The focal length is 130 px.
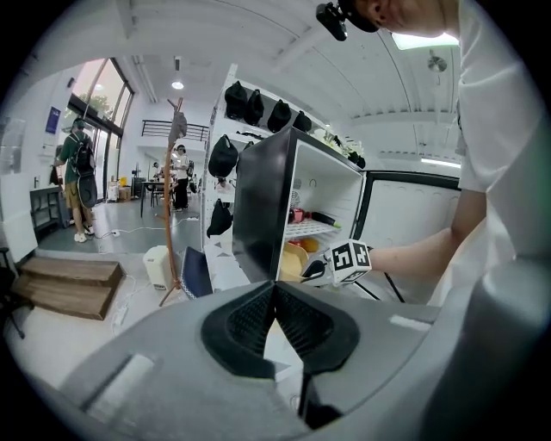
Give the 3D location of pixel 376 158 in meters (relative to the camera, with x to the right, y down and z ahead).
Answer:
(3.238, -1.919, 3.303)

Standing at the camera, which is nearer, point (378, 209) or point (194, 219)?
point (378, 209)

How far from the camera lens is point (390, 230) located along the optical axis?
1.179ft

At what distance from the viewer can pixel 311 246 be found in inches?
24.77

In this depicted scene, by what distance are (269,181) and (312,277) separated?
286 millimetres

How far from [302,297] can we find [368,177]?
1.780 ft

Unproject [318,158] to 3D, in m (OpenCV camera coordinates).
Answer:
(0.131, -0.176, 0.355)

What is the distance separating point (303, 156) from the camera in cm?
35.2

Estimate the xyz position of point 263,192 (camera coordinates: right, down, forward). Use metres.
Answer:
(-0.029, -0.068, 0.336)

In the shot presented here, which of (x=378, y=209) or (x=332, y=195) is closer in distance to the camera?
(x=378, y=209)

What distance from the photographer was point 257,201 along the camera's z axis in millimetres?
366

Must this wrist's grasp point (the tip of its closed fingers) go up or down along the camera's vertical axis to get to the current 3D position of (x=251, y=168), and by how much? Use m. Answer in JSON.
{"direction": "up", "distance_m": 0.212}

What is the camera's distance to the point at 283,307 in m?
0.090

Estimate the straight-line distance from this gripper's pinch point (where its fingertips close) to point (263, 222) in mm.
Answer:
241

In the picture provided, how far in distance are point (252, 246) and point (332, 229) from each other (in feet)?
1.089

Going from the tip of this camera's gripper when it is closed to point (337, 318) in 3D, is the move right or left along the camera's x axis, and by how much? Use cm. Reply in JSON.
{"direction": "right", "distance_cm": 2.1}

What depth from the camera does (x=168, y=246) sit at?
84.7 centimetres

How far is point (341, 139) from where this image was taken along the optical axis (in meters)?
1.378

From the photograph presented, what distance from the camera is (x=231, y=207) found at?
90.1 centimetres

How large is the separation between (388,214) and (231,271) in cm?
63.9

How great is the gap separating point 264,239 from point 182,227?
8.529ft

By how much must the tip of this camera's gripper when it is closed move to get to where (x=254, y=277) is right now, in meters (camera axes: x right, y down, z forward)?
(-0.076, 0.144, 0.295)

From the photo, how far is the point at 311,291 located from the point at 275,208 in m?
0.227

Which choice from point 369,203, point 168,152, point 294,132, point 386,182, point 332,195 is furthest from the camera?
point 168,152

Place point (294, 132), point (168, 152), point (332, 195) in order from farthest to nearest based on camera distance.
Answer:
point (168, 152), point (332, 195), point (294, 132)

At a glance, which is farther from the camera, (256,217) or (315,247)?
(315,247)

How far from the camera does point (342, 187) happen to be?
536 millimetres
